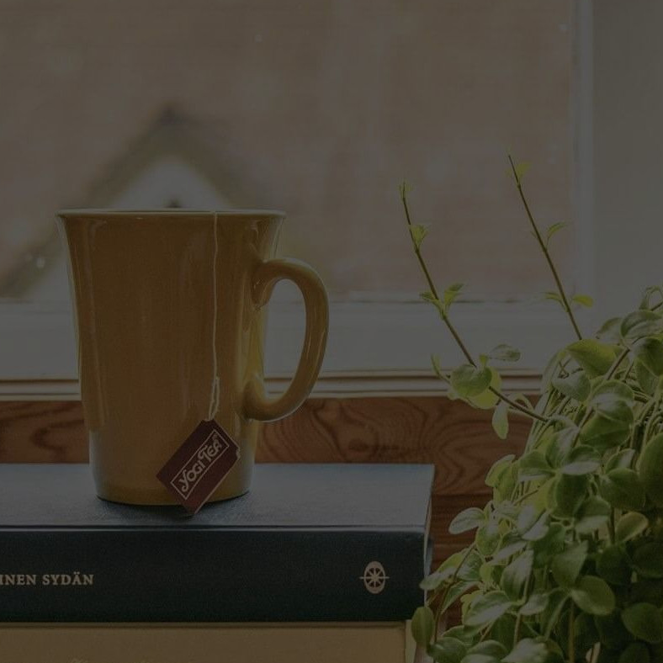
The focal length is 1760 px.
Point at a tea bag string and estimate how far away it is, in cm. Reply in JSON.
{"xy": [214, 319], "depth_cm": 61.0}
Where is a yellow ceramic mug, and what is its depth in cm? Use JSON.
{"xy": [178, 336], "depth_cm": 60.7}
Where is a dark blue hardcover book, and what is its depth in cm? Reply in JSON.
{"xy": [116, 551], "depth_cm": 58.3}
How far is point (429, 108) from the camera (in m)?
0.81
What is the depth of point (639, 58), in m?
0.76
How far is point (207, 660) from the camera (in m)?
0.58
